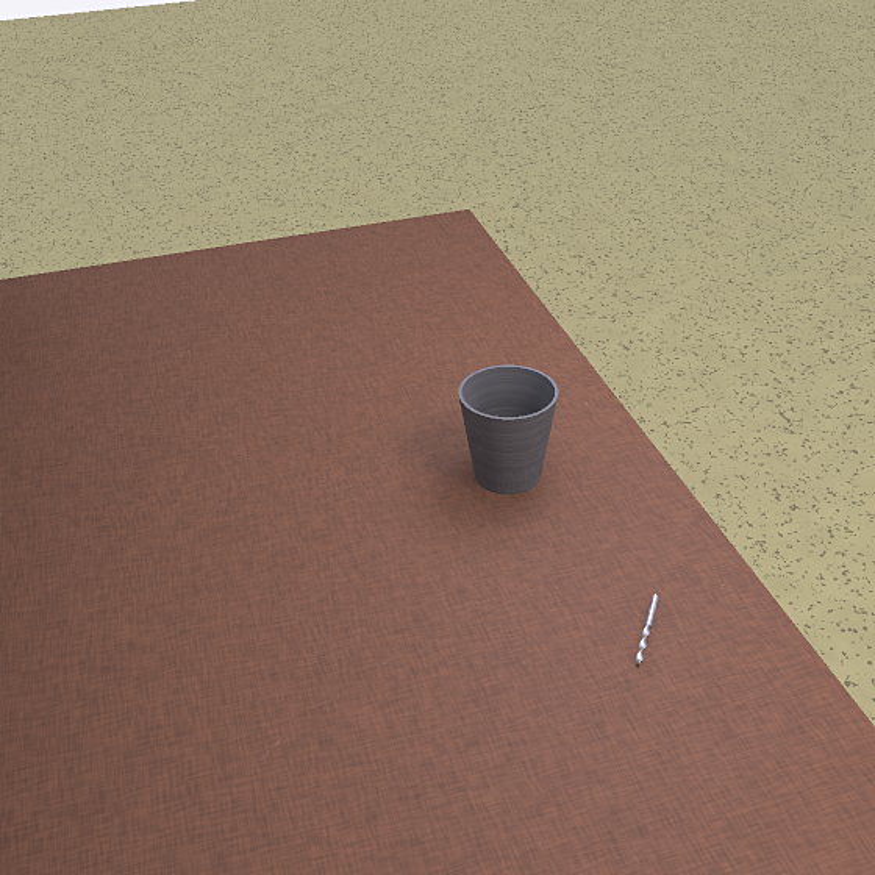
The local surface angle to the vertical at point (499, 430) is 8°.
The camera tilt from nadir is 55°.
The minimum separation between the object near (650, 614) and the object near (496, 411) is 17 centimetres.
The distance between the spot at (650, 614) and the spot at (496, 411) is 26 centimetres.
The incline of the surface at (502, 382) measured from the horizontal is 81°.
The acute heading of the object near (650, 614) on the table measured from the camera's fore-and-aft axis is 20°.
